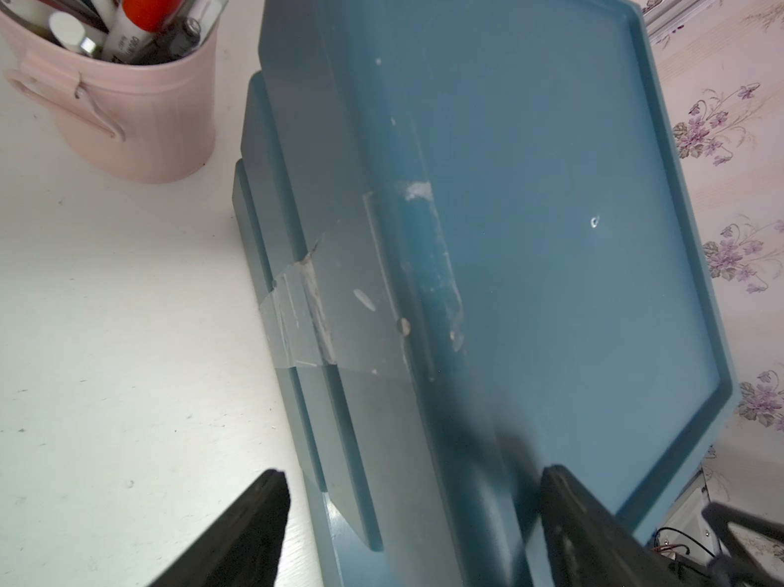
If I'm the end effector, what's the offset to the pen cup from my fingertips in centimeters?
14.8 cm to the left, 8.8 cm up and 13.2 cm forward.
